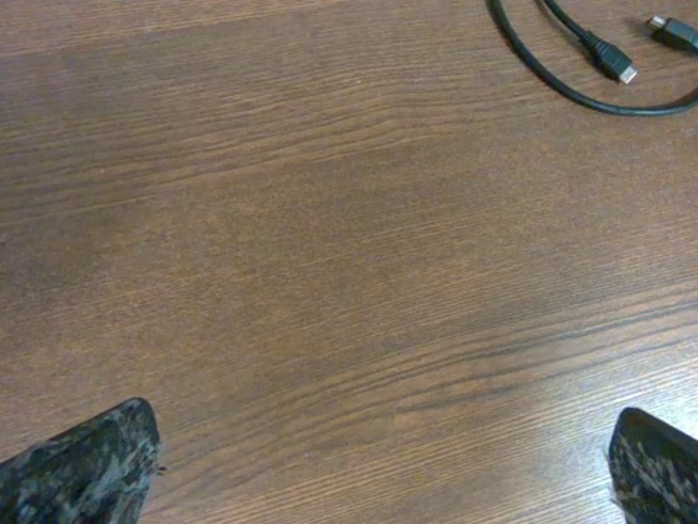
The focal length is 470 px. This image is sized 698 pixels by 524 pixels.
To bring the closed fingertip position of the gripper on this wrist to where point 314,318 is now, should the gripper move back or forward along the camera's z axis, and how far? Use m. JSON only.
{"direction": "forward", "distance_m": 0.183}

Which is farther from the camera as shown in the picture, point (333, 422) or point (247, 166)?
point (247, 166)

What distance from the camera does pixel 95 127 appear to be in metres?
0.29

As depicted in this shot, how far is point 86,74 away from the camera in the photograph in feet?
0.98

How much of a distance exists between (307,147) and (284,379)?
14.0cm

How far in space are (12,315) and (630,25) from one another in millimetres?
441

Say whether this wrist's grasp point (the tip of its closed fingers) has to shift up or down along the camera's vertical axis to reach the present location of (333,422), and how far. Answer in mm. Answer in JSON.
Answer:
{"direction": "down", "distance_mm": 57}

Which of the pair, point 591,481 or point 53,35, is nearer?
point 591,481

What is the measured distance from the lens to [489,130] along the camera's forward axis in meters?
0.30

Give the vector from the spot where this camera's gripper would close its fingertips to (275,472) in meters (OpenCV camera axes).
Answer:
(-0.048, 0.081, 0.166)

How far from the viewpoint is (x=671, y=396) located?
0.907 ft

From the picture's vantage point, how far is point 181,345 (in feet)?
0.89

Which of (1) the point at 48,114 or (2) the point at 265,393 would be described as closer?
(2) the point at 265,393

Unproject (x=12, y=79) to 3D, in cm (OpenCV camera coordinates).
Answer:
(-19.9, -10.8, 29.8)

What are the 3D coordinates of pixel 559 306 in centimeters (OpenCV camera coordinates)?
(13.2, 2.8, 28.5)

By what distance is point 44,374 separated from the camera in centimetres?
26.7

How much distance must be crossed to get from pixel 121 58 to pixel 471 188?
0.23 meters

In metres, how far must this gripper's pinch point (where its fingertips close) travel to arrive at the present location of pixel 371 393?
0.18

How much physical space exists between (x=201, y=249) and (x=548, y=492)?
0.25 metres

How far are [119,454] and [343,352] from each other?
195mm

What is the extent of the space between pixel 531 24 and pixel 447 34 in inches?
2.49

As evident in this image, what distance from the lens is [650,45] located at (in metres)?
0.32

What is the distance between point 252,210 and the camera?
288 mm

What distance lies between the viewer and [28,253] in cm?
27.9

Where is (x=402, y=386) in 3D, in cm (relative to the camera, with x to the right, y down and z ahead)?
(3.1, 7.2, 27.2)
